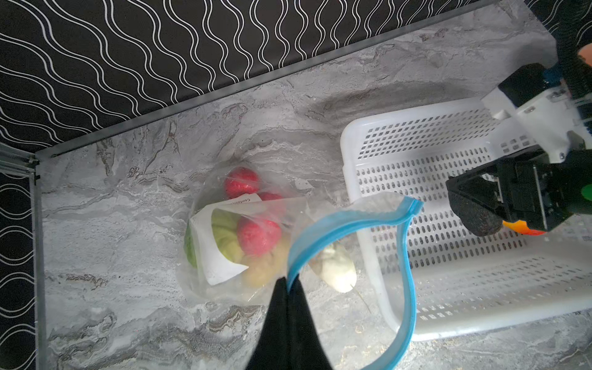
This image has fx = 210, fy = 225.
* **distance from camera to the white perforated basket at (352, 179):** 28.0 cm
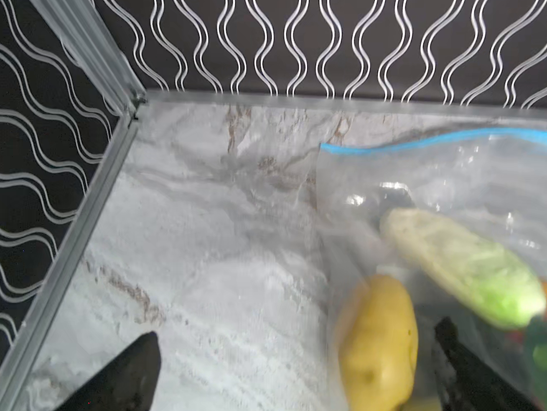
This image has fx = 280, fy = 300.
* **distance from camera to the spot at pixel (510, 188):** 28.5 cm
